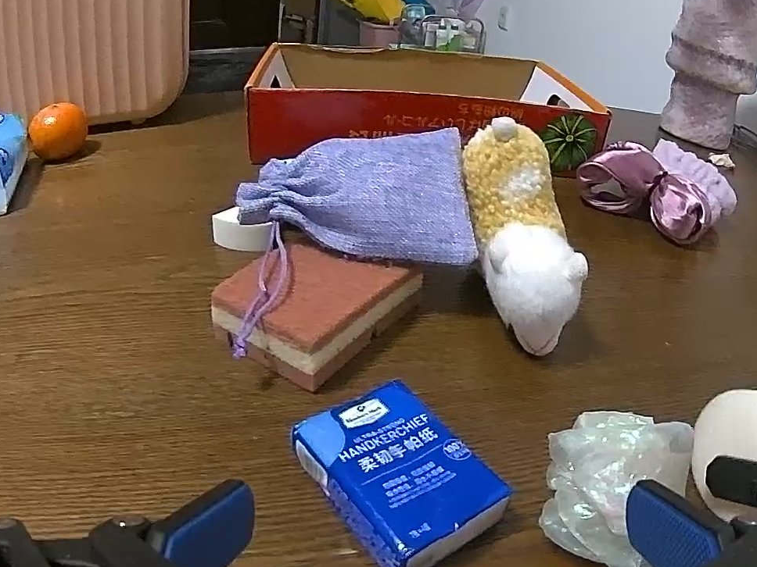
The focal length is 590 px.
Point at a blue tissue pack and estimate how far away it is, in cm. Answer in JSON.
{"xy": [407, 488], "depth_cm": 20.8}
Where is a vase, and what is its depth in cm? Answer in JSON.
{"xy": [720, 30], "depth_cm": 62.6}
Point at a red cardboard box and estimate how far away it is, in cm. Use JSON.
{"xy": [308, 97], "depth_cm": 44.9}
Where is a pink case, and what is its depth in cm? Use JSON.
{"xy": [69, 5], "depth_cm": 42.8}
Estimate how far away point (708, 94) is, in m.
0.693
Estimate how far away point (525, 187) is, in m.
0.320
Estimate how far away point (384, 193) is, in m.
0.302
